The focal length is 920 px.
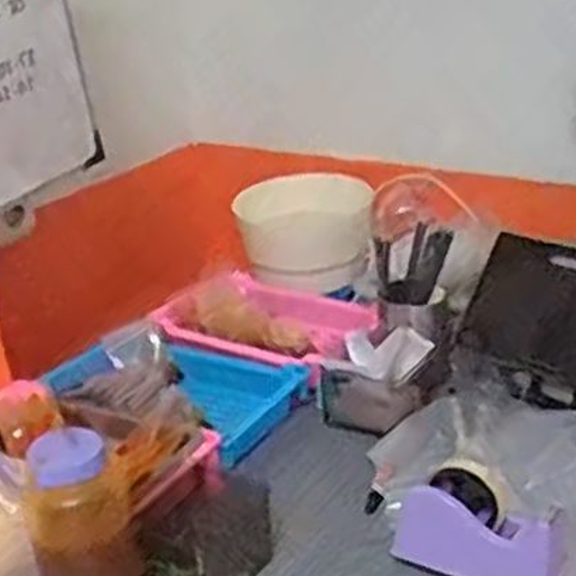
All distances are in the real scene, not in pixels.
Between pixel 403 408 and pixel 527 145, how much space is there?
22.15 inches

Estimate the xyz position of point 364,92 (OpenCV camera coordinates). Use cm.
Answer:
(14.5, -35.8, 176.5)

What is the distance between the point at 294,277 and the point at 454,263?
0.914 ft

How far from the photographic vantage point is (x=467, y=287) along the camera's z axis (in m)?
1.164

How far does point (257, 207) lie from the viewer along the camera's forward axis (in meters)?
1.446

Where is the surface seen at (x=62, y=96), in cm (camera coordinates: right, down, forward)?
(-25.9, -21.7, 113.2)

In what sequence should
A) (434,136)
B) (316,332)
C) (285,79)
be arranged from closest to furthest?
(316,332), (434,136), (285,79)

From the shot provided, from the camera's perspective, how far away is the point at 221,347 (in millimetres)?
1201

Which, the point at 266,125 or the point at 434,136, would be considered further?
the point at 266,125

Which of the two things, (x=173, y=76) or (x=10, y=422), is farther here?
(x=173, y=76)

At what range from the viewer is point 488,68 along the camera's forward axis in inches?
58.50

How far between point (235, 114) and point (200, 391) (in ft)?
3.118

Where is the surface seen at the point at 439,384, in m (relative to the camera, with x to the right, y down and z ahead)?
(0.198, 0.126, 1.184)

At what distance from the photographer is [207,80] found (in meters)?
2.000

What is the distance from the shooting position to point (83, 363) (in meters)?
1.227

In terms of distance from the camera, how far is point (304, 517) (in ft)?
3.343

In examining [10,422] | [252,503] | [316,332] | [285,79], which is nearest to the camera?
[252,503]

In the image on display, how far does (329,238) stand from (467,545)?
688mm

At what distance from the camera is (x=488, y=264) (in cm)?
114.4

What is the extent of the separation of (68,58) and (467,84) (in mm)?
676

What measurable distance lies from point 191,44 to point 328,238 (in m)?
0.690

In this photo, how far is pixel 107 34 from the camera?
197.7 cm

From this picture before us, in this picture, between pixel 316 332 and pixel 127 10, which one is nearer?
pixel 316 332
